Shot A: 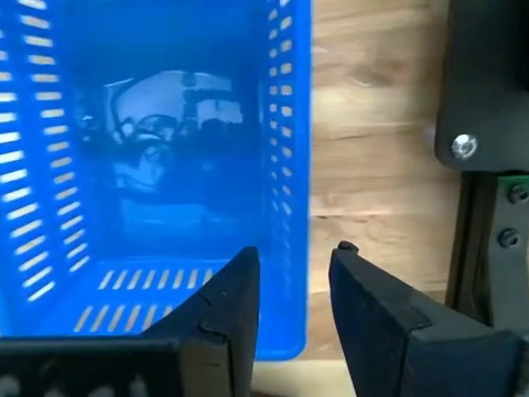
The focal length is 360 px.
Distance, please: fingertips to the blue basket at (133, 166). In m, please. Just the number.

0.10

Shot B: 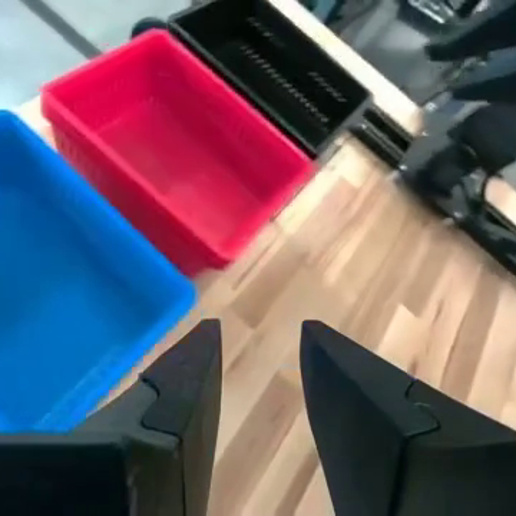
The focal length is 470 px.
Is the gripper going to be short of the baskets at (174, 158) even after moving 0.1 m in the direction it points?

Yep.

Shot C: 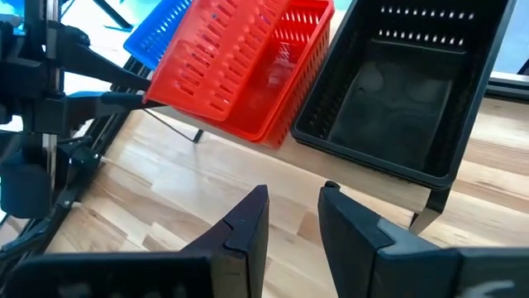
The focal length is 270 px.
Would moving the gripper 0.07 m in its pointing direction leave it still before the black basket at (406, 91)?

Yep.

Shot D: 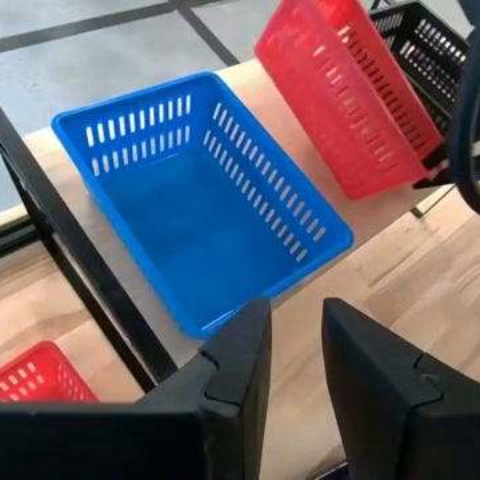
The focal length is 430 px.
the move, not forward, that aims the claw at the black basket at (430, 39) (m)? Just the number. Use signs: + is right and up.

[0.15, 0.10]

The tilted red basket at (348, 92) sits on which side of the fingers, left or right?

right

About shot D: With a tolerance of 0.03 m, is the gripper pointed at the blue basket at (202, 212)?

Nope.

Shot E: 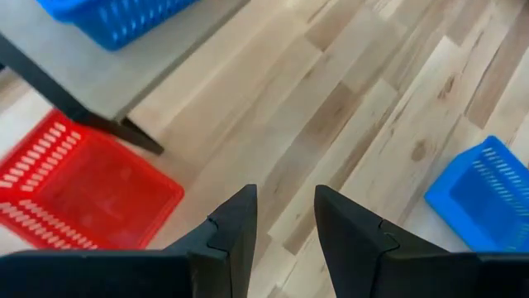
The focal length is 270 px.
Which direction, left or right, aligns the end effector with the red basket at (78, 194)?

left

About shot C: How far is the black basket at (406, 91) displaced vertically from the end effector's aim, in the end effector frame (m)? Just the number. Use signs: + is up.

0.02

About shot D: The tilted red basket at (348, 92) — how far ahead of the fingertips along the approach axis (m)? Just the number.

0.22

